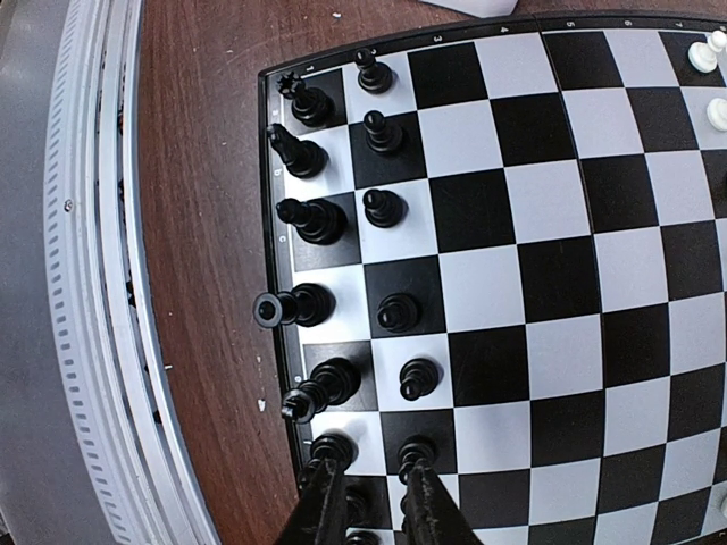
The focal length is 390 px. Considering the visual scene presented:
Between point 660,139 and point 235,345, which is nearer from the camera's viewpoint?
point 660,139

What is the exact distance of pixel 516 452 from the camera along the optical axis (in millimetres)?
141

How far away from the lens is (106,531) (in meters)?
0.229

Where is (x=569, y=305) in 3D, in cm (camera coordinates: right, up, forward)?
(7.9, -1.4, 13.8)

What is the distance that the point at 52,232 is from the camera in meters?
0.245

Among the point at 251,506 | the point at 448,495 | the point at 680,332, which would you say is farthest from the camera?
the point at 251,506

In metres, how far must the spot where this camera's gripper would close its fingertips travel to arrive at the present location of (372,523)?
0.092

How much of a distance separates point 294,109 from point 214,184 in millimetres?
71

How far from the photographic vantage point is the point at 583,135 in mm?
137

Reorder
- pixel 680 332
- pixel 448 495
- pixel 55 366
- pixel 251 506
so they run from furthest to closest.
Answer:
pixel 55 366 → pixel 251 506 → pixel 680 332 → pixel 448 495

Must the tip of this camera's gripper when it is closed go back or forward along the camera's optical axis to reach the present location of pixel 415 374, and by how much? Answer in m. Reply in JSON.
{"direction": "forward", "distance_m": 0.049}

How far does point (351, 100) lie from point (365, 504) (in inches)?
7.31

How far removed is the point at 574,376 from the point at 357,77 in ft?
0.527

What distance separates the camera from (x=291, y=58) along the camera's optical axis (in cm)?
19.2

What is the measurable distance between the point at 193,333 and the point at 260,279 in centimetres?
5.6

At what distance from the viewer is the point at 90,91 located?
243mm

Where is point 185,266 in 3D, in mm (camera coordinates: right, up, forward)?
(-106, 2, 206)

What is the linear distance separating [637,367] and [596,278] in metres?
0.042

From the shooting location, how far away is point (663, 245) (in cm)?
12.7

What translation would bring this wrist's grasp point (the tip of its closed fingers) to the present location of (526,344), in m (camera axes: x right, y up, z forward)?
(0.060, 0.025, 0.050)

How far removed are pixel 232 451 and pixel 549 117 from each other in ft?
0.769

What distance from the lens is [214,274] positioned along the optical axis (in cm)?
20.0

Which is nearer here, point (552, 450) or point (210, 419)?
point (552, 450)

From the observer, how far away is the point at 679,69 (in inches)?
4.84

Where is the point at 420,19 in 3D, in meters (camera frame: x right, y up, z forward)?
(0.027, 0.132, 0.173)

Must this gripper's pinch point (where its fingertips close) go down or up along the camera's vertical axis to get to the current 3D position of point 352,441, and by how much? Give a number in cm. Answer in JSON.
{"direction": "down", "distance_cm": 2.1}

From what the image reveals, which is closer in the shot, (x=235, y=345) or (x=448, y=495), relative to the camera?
(x=448, y=495)
